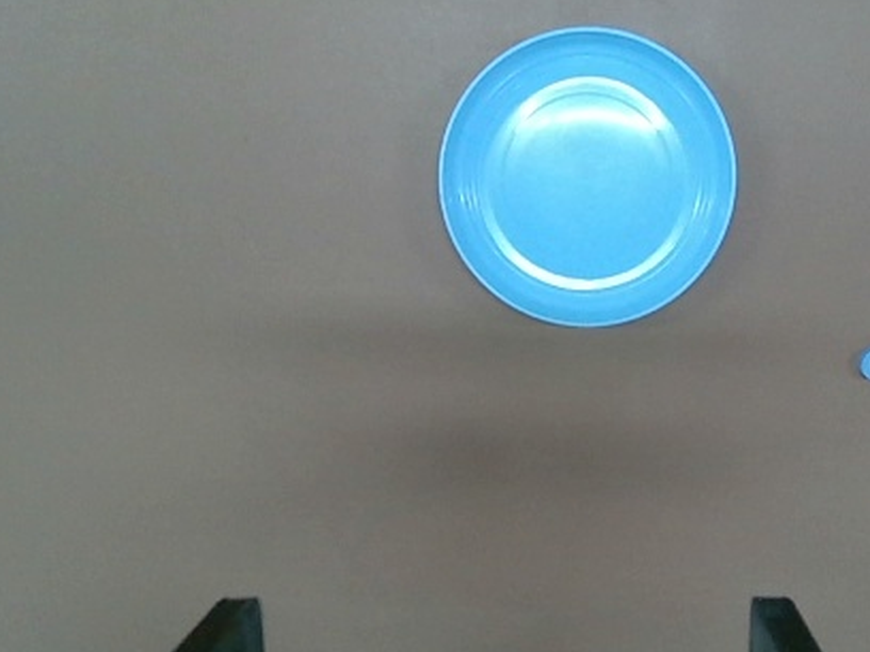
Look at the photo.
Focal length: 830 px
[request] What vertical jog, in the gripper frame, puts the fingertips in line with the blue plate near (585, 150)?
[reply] The gripper's vertical error to the blue plate near (585, 150), expressed in its own frame, is 131 mm up.
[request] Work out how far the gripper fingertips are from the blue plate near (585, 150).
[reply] The distance separating the blue plate near (585, 150) from the fingertips is 435 mm.
